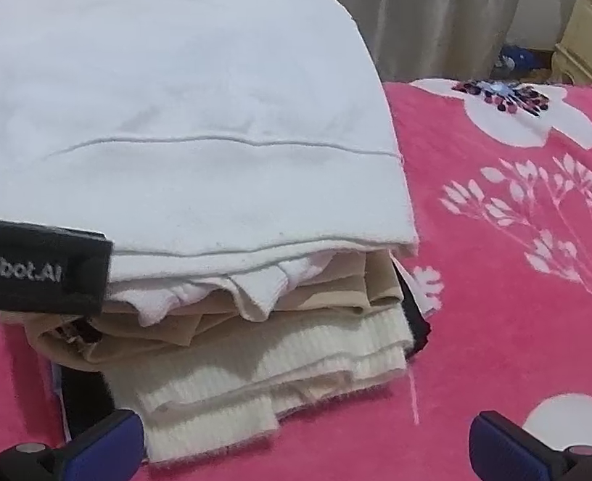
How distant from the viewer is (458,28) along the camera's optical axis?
130.0cm

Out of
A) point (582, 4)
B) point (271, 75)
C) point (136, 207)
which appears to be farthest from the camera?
point (582, 4)

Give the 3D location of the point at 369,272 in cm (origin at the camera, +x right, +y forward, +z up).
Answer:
(4.0, 28.7, -1.7)

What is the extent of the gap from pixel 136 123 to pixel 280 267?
0.089 metres

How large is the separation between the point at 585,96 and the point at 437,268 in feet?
1.249

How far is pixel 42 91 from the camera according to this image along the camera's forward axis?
0.228m

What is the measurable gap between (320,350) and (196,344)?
0.065 m

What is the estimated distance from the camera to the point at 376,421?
299 mm

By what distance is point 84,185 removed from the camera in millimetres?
206

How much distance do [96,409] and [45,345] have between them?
0.071 m

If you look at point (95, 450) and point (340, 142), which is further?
point (340, 142)

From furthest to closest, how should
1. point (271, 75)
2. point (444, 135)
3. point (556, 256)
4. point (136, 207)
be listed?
point (444, 135) → point (556, 256) → point (271, 75) → point (136, 207)

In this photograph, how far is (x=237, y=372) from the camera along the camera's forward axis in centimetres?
26.5

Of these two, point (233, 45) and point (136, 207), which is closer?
point (136, 207)

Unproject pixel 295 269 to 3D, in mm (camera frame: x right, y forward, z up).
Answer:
(0, 230, -12)

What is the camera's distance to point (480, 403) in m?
0.311

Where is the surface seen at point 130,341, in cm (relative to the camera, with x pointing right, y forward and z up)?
(-8.0, 24.6, -4.8)

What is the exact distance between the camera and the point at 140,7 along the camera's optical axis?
11.03 inches

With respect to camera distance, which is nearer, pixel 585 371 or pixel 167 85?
pixel 167 85

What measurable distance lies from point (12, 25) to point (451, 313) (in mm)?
335

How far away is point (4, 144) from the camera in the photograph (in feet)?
0.687

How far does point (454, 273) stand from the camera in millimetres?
377

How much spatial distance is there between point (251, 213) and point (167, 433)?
0.423 ft
